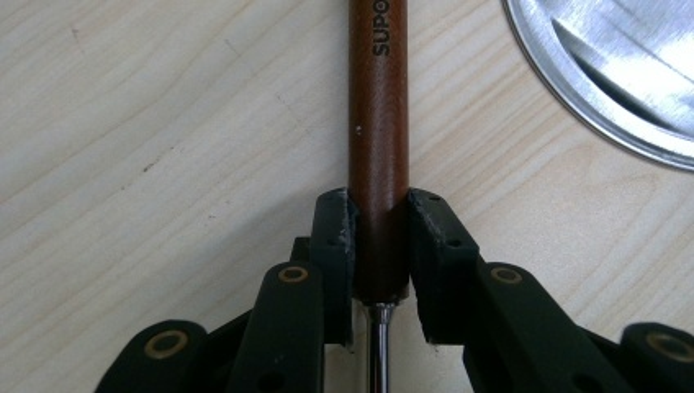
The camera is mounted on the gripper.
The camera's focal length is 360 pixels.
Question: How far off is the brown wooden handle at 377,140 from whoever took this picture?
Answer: 3.5 in

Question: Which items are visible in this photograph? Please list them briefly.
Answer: Wooden-handled utensil, round metal object, gripper, wood-grain surface.

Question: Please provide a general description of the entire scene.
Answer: Two black gripper jaws are positioned on either side of a brown wooden handle with dark lettering and a shiny metal shank. The surface beneath is pale with a wood grain. Part of a round, silver-coloured metal object is visible in the upper right corner.

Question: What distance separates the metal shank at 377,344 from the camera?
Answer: 3.3 in

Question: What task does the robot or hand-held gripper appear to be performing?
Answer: The gripper appears to be grasping or releasing a utensil by its handle.

